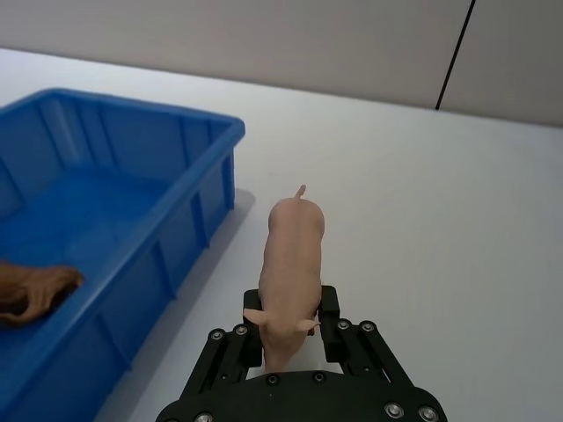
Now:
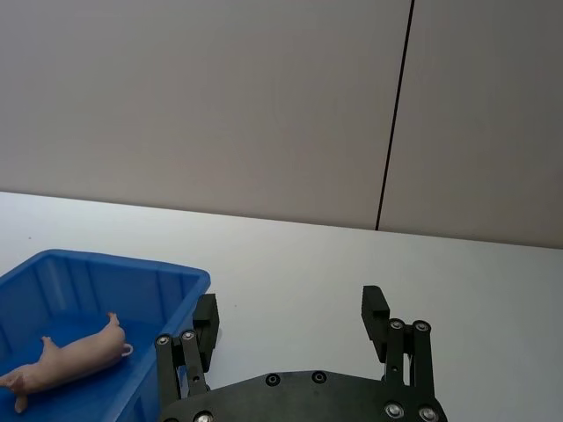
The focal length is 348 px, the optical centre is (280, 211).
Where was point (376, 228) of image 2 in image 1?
[437, 107]
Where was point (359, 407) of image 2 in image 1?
on the gripper
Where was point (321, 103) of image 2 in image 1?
out of view
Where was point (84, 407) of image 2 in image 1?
[101, 258]
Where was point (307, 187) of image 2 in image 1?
[359, 53]
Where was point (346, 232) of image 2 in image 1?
[399, 111]
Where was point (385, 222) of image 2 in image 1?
[449, 102]
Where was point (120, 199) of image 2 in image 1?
[141, 63]
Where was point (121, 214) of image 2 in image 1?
[142, 78]
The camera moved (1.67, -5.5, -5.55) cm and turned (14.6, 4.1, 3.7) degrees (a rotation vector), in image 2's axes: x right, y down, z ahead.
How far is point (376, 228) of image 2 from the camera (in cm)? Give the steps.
Same point in image 1: (437, 107)
Lens distortion: small
With the camera's turn undone = (437, 107) rotated by (-14.6, -4.1, -3.7) degrees = (398, 192)
Shift in y = 192 - 228 = -36 px
Pixels from centre = 192 - 211 = -19 px
Depth = (focal length * move down - pixels from centre * move ahead) / shift = (348 * (-5.5) - (-19) * (-5.55)) / (-36) = (-1914 - 105.45) / (-36) = -2019.45 / (-36) = 56.1 cm
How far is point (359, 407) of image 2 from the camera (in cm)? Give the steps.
Same point in image 1: it moves with the camera, so can't triangulate
Depth ~ 10.6 cm
